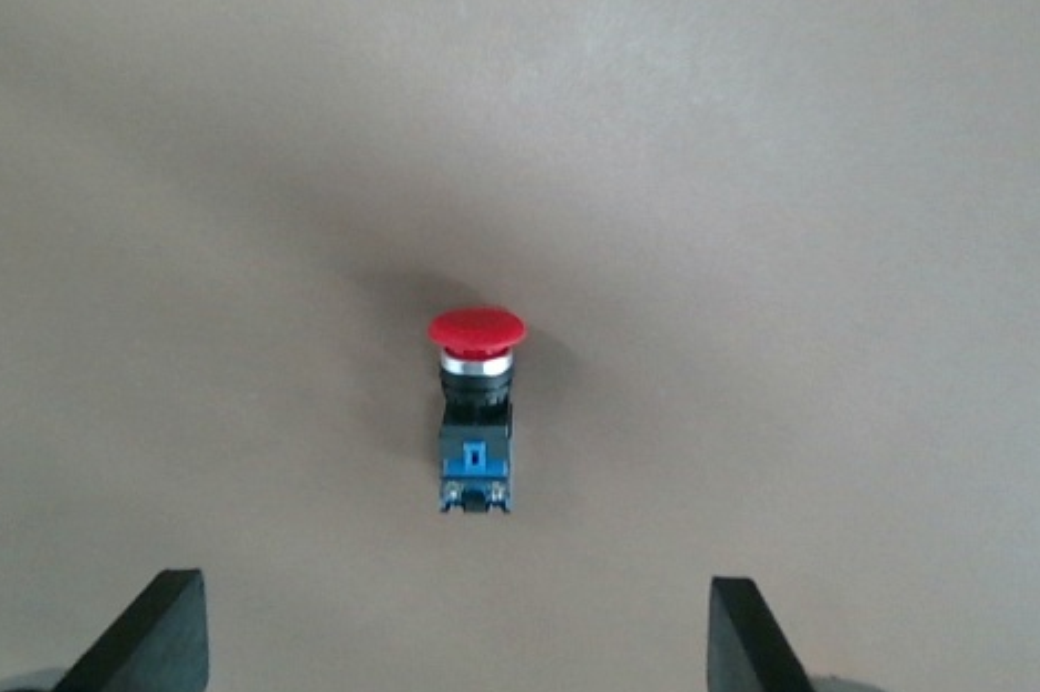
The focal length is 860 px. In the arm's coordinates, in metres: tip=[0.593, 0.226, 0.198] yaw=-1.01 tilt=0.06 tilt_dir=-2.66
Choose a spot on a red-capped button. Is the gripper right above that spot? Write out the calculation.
Red-capped button: at (468, 331)
Spot straight below the gripper: (491, 364)
Offset right in the image ≈ -0.009 m
Offset up in the image ≈ 0.012 m
Image right, in the arm's axes = (cos(yaw), sin(yaw)) = (cos(-1.01), sin(-1.01)) = (0.532, -0.847)
Image up, in the arm's axes = (-sin(yaw), cos(yaw)) = (0.847, 0.532)
Move = offset right × image right + offset up × image up = -0.009 × (0.532, -0.847) + 0.012 × (0.847, 0.532) = (0.005, 0.014) m
Goal = tip + move = (0.593, 0.226) + (0.005, 0.014) = (0.598, 0.240) m
Distance to move = √(0.005² + 0.014²) = 0.015 m
Lined up (within 0.02 m)? 0.015 < 0.02, so yes
